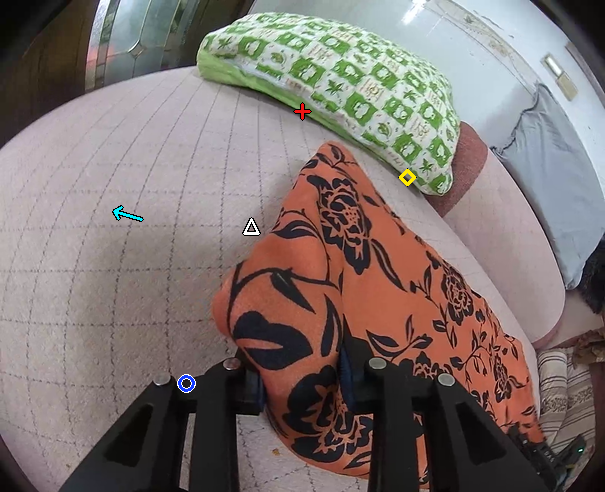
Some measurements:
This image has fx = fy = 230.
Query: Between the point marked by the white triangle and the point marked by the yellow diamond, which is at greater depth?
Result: point marked by the yellow diamond
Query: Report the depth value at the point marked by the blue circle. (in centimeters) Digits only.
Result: 7.0
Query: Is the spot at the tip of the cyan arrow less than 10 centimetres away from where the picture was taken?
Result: no
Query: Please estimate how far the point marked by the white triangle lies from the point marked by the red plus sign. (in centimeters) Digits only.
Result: 25.8
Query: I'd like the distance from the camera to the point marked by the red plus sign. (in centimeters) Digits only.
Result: 32.1
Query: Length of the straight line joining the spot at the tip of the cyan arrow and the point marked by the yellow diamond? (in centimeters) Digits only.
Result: 41.8
